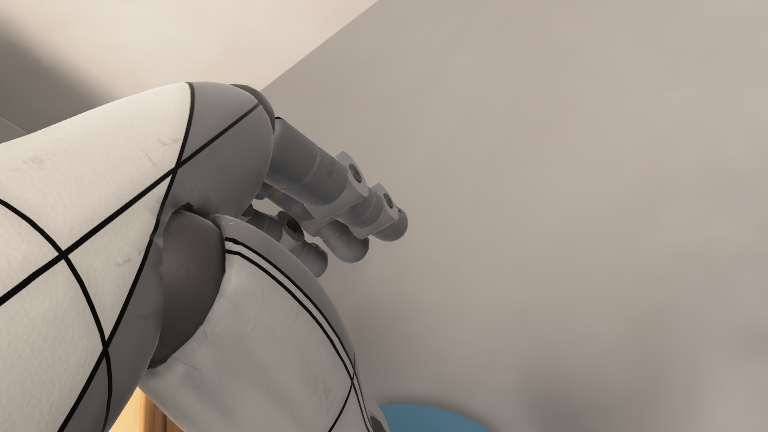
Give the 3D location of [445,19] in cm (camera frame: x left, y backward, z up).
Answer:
(-5.0, -46.7, 15.9)

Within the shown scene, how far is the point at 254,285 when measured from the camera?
8.6 centimetres

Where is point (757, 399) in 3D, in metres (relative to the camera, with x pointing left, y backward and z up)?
(-0.146, -0.226, -0.072)

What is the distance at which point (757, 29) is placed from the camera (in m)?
0.308

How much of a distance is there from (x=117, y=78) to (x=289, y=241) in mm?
811

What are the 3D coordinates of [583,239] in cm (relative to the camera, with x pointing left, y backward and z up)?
(-10.4, -30.1, -1.2)

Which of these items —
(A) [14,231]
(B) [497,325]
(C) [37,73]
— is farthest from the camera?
(C) [37,73]

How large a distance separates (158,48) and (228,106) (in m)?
0.858

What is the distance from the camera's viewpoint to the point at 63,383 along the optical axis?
0.197ft

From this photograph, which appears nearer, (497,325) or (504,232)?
(497,325)

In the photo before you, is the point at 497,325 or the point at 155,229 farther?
the point at 497,325

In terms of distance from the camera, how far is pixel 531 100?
14.61 inches

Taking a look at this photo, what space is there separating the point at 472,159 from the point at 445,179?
0.071 feet

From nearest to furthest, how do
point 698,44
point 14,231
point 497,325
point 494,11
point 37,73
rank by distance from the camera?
point 14,231 < point 497,325 < point 698,44 < point 494,11 < point 37,73

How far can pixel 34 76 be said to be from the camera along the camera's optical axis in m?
0.863

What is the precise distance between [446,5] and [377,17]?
0.251 ft

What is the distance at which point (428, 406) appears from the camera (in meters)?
0.281

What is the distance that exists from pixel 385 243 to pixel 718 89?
208 mm

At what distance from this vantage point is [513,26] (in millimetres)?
417

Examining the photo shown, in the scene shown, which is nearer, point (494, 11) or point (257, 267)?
point (257, 267)

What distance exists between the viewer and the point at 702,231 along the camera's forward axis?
27.0 centimetres

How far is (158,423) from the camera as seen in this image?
34.9 cm

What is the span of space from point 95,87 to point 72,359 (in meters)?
0.959
